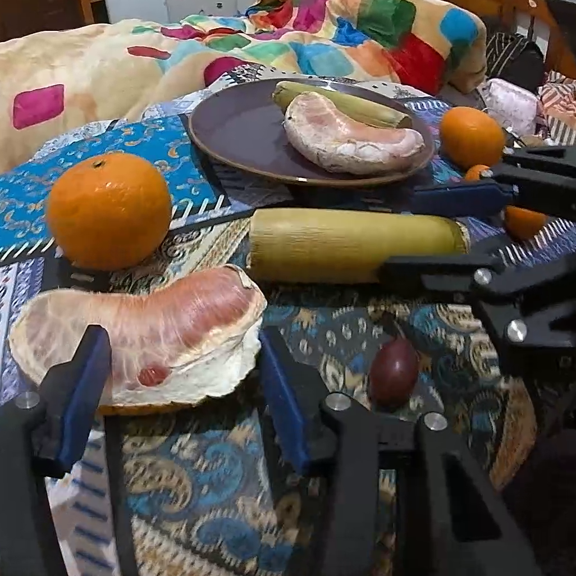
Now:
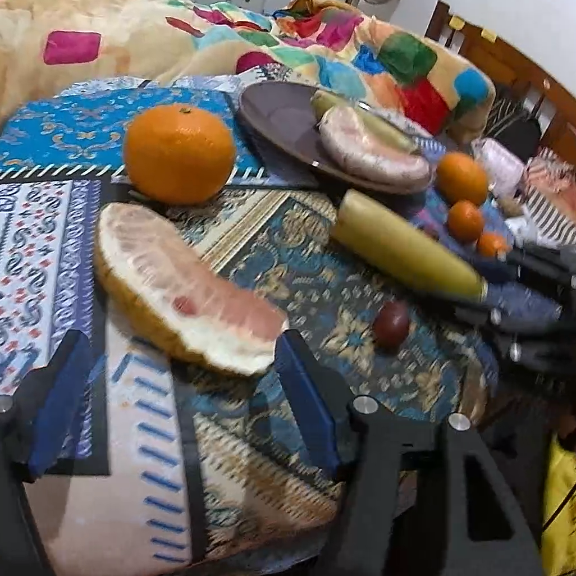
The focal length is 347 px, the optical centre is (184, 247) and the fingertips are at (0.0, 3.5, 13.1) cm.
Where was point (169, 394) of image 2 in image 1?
[105, 496]
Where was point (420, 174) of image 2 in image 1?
[412, 149]
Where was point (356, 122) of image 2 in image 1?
[326, 107]
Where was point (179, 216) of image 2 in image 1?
[122, 282]
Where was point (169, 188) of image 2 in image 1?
[96, 258]
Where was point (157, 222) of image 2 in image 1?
[79, 303]
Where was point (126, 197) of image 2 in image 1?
[68, 271]
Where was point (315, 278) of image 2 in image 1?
[287, 327]
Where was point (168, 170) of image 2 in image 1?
[85, 240]
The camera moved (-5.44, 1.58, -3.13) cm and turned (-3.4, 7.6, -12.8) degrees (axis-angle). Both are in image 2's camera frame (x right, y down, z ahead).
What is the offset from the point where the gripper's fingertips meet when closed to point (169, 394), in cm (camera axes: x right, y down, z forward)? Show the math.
Same point in image 1: (105, 496)
Lens distortion: too large to triangulate
Depth by eye ≈ 13.0 cm
Right of the camera ≈ -0.6 cm
Down from the camera ≈ 5.9 cm
From the fingertips = (right, down, depth) - fingertips = (-0.6, 5.9, 13.0) - (0.0, 3.5, 13.1) = (-0.6, 2.4, -0.1) cm
Between the fingers? no
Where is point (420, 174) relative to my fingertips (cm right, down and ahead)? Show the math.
Same point in image 1: (412, 149)
Lens distortion: too large to triangulate
Depth by eye ≈ 21.0 cm
Right of the camera ≈ 17.6 cm
Down from the camera ≈ -5.4 cm
From the fingertips = (right, down, depth) - fingertips = (17.6, -5.4, 21.0) - (0.0, 3.5, 13.1) = (17.6, -8.9, 7.9) cm
Between the fingers? no
